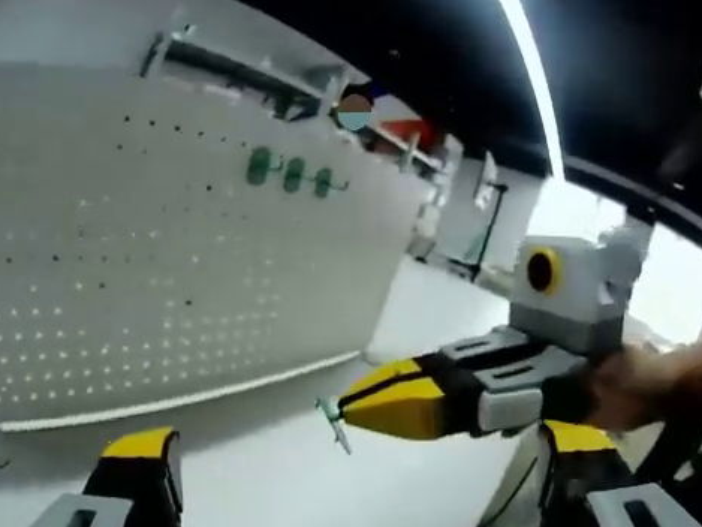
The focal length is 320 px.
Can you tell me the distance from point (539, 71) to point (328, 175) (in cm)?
267.0

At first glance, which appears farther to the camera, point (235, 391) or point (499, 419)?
point (235, 391)

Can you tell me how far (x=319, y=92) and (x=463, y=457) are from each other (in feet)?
9.297

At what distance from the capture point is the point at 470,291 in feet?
5.654

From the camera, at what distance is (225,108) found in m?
0.272

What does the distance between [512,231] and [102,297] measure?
5.506 metres

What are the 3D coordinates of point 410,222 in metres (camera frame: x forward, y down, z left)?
(0.610, -0.081, -0.116)

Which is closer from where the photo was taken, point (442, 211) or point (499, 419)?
point (499, 419)

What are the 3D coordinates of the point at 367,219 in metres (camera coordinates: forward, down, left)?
(0.506, -0.071, -0.026)

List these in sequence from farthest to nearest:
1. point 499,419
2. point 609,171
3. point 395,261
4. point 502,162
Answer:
1. point 502,162
2. point 609,171
3. point 395,261
4. point 499,419

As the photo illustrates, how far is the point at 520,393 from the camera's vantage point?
0.412 feet

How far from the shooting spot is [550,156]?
13.011 feet

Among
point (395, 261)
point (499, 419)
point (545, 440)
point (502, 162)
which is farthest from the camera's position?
point (502, 162)

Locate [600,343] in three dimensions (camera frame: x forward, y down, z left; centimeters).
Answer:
(13.4, 4.3, -14.1)

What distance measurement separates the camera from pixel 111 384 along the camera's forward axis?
269 millimetres

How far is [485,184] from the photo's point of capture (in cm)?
210.4

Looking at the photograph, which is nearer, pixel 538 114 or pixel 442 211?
pixel 538 114

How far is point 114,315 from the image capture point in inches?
10.09

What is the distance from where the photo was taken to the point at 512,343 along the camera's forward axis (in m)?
0.176

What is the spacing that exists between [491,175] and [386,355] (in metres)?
1.932

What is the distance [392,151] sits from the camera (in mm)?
3775

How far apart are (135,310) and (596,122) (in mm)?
4266

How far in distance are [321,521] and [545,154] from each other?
558.1cm
